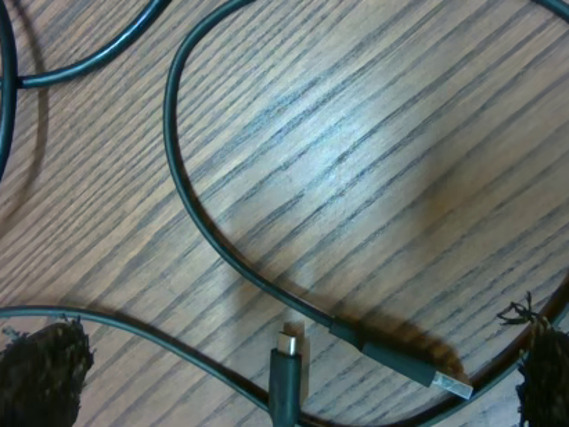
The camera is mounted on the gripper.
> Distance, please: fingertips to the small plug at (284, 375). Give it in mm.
Roughly 66 millimeters.
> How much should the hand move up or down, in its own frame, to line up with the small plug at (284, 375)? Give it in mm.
Down: 52 millimeters.
